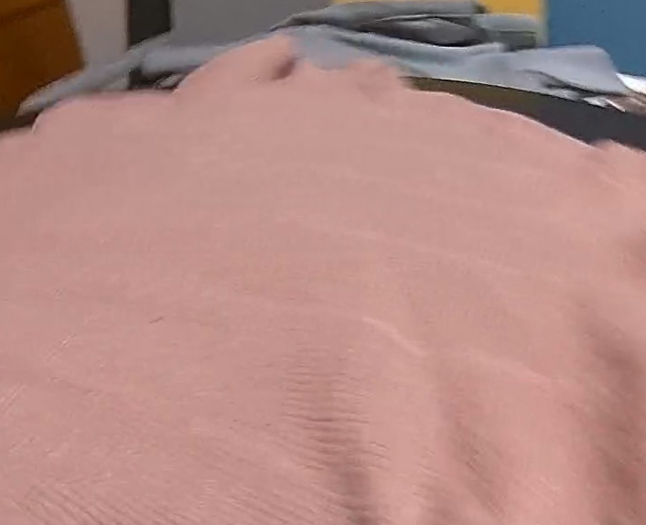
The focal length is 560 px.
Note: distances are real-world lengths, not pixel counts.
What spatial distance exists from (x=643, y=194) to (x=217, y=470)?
0.263 metres

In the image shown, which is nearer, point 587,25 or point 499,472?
point 499,472

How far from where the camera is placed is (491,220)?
0.257 m

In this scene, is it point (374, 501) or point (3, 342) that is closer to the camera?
point (374, 501)

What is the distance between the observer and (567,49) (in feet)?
2.545

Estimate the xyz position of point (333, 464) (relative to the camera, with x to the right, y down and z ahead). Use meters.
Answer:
(0.003, 0.054, 0.145)

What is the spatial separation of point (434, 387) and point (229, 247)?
12.3 centimetres

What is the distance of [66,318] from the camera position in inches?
8.68

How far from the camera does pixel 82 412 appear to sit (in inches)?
6.78

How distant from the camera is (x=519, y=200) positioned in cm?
27.4

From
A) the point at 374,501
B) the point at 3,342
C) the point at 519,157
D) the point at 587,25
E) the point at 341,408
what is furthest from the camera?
the point at 587,25

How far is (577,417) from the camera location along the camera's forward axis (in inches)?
6.14

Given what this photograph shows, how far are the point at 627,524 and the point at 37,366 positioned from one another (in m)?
0.209

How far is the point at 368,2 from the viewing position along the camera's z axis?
0.909m

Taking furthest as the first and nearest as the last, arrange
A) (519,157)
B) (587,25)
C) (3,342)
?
(587,25) → (519,157) → (3,342)

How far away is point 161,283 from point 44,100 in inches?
31.63

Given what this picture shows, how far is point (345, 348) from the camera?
0.185 metres

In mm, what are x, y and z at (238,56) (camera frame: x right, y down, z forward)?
(-71, -190, 482)

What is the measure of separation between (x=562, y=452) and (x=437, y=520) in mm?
45

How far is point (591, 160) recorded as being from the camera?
0.313 m

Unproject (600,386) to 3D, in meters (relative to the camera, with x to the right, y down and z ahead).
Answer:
(0.091, 0.035, 0.164)

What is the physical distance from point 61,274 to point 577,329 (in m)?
0.227
